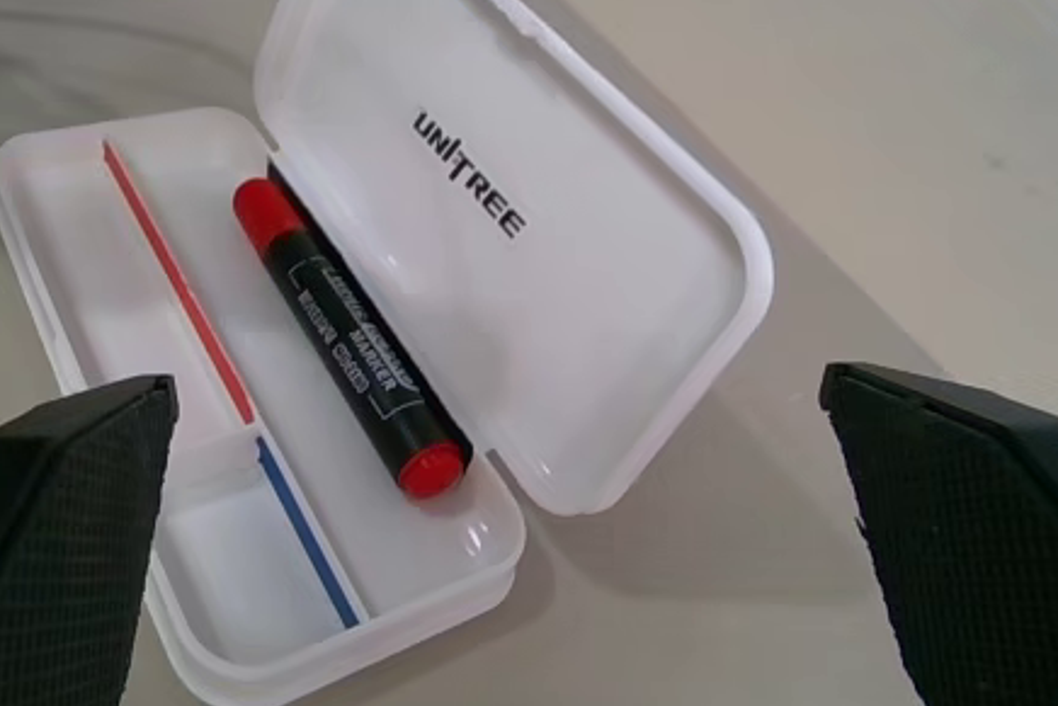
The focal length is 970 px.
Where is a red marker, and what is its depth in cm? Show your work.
Location: (350, 336)
Opposite edges: (321, 355), (377, 316)
Apparent size = sqrt((377 - 321)^2 + (355 - 316)^2) = 68 px
Real size: about 1.9 cm
Distance = focal length * real size / apparent size = 970 * 1.9 / 68 = 27.1 cm
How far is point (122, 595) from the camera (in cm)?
8.5
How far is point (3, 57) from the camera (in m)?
0.380
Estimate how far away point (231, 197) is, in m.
0.341
